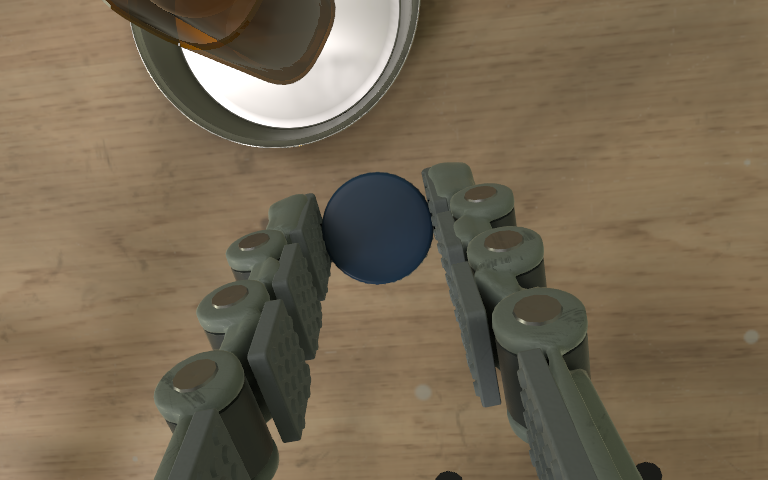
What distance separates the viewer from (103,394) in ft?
1.22

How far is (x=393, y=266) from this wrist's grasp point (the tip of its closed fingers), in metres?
0.01

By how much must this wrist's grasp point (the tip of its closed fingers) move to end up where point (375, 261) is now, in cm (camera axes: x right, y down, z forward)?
(0.0, 0.4, 1.1)

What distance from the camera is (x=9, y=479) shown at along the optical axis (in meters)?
0.39

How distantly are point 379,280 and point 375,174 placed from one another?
0.03 metres

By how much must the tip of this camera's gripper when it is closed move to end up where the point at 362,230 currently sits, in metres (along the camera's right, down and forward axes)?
(-0.004, -0.004, 0.011)

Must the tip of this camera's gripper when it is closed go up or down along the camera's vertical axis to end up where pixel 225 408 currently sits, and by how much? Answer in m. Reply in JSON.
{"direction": "down", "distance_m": 0.026}

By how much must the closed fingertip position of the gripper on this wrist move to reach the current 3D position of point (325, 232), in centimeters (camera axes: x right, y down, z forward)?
(-1.5, -0.4, 1.2)

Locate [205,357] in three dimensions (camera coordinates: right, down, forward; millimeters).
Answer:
(-32, 21, 101)

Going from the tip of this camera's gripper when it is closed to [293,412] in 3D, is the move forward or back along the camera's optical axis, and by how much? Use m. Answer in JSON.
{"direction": "back", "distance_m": 0.041}

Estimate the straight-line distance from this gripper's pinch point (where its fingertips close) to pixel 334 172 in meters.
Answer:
0.20

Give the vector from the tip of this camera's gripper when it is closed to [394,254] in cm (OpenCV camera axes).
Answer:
(0.5, 0.2, 1.1)

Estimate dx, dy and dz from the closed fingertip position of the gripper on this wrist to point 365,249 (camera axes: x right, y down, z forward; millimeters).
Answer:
(-3, 1, 11)

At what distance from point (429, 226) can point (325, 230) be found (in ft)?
0.10

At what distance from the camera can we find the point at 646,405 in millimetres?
344

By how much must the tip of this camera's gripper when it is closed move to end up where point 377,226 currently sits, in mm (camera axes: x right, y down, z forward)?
(0, -5, 11)

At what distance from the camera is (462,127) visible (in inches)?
12.99

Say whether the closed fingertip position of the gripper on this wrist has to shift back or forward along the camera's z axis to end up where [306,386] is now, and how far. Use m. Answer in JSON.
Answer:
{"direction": "back", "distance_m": 0.032}

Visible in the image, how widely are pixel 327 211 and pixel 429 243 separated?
1.18 inches

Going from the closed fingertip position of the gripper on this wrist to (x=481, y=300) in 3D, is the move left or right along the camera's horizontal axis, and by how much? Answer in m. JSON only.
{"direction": "right", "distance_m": 0.019}
